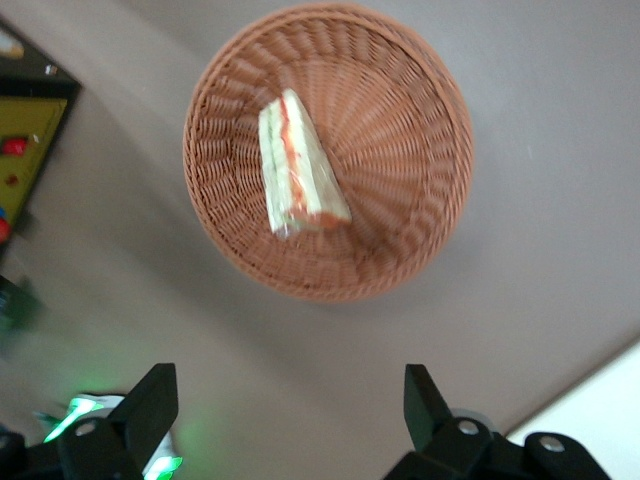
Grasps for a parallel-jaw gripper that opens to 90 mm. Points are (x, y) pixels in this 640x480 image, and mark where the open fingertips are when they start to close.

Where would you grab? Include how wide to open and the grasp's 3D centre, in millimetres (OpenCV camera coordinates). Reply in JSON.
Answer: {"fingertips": [[254, 205], [329, 157]], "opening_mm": 86, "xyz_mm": [-29, -57, 353]}

